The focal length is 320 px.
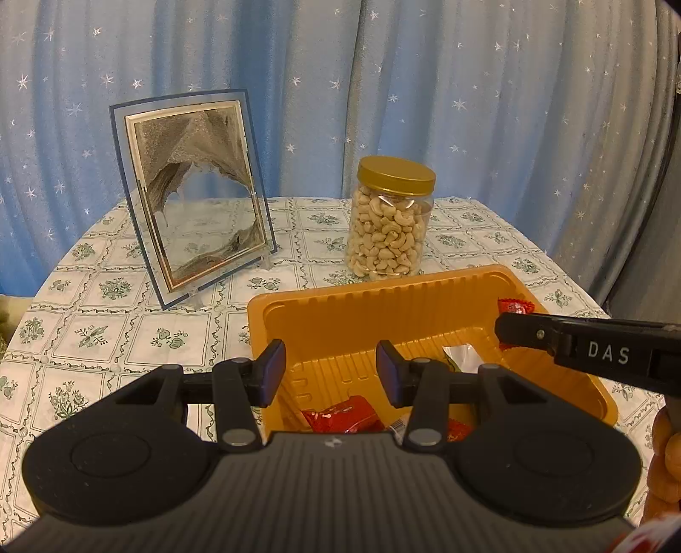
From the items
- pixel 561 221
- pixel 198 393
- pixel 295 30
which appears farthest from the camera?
pixel 561 221

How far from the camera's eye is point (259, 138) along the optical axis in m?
0.587

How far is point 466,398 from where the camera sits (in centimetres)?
8.9

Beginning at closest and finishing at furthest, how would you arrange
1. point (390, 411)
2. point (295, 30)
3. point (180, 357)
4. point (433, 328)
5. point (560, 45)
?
point (390, 411) < point (180, 357) < point (433, 328) < point (295, 30) < point (560, 45)

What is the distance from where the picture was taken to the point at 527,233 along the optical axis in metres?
0.833

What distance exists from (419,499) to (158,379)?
3.12 inches

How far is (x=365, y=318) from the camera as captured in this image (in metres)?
0.280

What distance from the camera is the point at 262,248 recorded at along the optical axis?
1.306 feet

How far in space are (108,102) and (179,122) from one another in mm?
363

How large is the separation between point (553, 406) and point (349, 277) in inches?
13.48

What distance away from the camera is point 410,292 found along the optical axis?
0.283 m

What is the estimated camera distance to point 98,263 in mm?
370

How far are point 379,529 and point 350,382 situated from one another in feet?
0.784

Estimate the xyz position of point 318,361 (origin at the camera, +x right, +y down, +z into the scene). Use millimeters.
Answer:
(-12, 85, 284)

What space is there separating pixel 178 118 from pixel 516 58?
781 mm

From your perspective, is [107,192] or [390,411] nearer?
[390,411]

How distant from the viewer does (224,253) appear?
356 millimetres

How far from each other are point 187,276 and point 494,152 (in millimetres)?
770

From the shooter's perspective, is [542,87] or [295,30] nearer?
[295,30]

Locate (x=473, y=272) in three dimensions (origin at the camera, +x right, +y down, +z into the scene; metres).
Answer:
(0.144, 0.003, 0.302)

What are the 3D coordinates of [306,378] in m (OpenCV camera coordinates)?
(-0.022, 0.096, 0.268)

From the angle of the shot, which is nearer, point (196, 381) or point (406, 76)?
point (196, 381)

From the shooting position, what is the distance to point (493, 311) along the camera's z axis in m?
0.313
